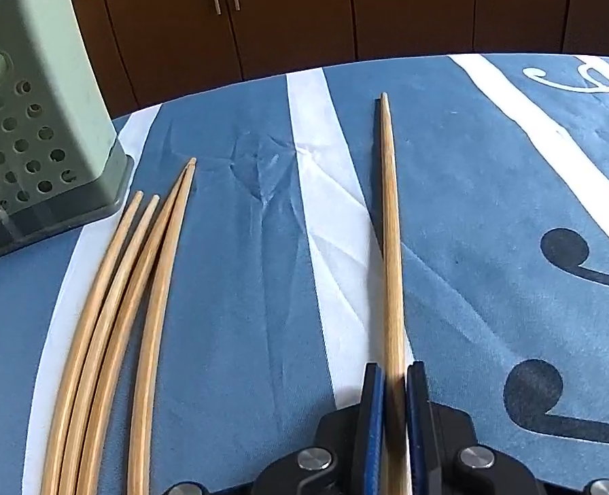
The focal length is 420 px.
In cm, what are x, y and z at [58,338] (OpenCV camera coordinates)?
(-11.7, 3.9, 16.7)

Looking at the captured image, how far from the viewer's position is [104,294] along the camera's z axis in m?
0.18

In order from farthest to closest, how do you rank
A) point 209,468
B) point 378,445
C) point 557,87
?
point 557,87 > point 209,468 > point 378,445

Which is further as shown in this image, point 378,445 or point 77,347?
point 77,347

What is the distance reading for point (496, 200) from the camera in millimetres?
178

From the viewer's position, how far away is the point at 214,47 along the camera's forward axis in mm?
1217

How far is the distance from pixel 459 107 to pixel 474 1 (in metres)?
1.24

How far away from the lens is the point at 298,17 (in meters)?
1.18

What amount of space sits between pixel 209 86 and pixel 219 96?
112.3 centimetres

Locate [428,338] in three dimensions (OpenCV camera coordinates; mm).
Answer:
(41, 31, 135)

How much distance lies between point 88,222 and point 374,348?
0.594 feet

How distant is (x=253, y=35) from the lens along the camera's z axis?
3.947ft

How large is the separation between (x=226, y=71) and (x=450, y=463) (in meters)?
1.39

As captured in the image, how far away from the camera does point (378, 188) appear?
0.20 meters

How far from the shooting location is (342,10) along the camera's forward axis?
3.840 feet

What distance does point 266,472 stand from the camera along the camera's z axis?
73 millimetres

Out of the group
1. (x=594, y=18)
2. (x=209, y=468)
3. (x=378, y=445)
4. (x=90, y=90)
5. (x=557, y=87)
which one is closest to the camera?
(x=378, y=445)

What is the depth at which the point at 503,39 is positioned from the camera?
123.8cm

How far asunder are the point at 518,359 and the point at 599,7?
66.73 inches

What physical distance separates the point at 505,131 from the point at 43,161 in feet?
0.85

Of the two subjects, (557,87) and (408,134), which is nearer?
(408,134)

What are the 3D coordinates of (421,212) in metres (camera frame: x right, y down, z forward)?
(0.051, -0.016, 0.179)

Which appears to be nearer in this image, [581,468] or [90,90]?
[581,468]
